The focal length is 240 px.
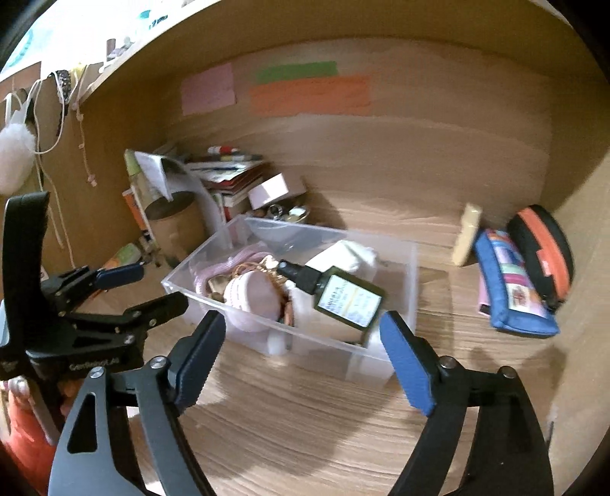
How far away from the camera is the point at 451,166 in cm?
29.2

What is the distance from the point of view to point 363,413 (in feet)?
0.582

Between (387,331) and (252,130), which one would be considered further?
(252,130)

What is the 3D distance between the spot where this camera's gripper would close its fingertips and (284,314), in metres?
0.116

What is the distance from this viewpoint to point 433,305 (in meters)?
0.273

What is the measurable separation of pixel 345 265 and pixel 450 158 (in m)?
0.254

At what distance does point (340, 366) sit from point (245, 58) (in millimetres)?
476

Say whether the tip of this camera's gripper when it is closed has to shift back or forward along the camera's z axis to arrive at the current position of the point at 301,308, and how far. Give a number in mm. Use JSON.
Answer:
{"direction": "forward", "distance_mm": 75}

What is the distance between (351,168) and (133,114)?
0.484 m

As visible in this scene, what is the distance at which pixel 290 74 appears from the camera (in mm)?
300

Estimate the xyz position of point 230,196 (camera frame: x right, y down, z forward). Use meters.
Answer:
(-0.115, -0.092, 0.360)

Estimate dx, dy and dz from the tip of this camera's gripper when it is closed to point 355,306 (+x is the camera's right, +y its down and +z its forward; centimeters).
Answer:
(4.0, 0.4, 4.6)

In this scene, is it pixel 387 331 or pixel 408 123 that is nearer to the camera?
pixel 387 331

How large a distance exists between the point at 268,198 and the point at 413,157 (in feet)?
0.791

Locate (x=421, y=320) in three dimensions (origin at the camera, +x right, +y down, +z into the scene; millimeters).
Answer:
(148, 83, 257)

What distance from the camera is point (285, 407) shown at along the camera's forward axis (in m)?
0.190

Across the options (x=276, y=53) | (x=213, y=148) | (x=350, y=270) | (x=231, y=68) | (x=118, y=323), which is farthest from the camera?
(x=213, y=148)

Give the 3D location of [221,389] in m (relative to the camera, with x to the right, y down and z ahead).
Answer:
(-0.085, 0.142, 0.206)

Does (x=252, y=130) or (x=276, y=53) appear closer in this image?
(x=276, y=53)

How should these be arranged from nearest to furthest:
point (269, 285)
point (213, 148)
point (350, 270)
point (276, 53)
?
point (350, 270) → point (269, 285) → point (276, 53) → point (213, 148)

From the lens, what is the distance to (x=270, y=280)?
0.255m

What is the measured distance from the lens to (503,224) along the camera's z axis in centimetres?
29.2

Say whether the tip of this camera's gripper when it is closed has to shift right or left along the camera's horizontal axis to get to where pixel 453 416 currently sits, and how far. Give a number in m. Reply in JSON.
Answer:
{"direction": "right", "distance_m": 0.044}

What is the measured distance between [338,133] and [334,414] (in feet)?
1.235

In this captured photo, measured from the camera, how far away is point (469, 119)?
0.237 m

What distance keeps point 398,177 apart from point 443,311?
21.5 cm

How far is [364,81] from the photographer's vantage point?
27.1 centimetres
